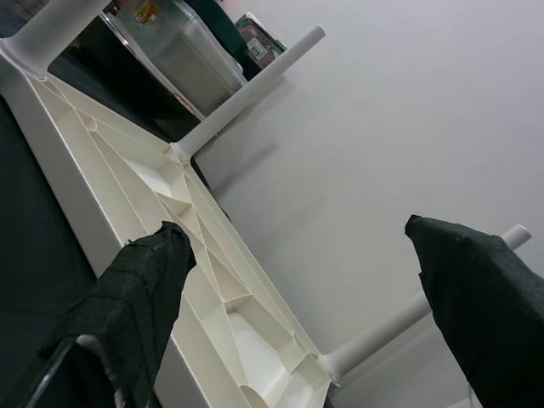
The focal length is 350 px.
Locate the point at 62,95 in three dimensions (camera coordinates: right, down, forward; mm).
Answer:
(-237, -116, 373)

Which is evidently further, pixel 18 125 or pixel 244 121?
pixel 244 121

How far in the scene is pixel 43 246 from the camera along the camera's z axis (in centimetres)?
24.9

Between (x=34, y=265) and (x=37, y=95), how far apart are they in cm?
18.8

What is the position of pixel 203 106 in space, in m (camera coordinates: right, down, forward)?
(-0.171, -0.219, 0.790)

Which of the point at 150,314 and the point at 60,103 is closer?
the point at 150,314

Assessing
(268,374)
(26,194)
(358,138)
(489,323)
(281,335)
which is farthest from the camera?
(358,138)

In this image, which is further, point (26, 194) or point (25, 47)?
point (25, 47)

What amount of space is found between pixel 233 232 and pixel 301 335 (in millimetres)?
208

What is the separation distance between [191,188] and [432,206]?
43.6 centimetres

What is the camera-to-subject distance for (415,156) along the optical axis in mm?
676

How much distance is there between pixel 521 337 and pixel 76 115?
1.389ft

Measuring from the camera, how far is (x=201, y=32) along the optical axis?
673mm

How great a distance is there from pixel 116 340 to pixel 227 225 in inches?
21.78

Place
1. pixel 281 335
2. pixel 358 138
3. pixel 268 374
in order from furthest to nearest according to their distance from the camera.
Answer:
1. pixel 358 138
2. pixel 281 335
3. pixel 268 374

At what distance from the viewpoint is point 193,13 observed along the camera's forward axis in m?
0.67

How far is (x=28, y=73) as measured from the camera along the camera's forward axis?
1.108 feet

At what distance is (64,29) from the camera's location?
1.131 feet

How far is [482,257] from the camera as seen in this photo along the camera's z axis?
0.07m

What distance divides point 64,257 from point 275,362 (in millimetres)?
296

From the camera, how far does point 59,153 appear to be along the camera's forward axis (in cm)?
30.9

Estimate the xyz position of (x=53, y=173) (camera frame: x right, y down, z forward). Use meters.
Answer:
(-0.199, -0.025, 0.302)

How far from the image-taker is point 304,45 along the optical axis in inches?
25.04
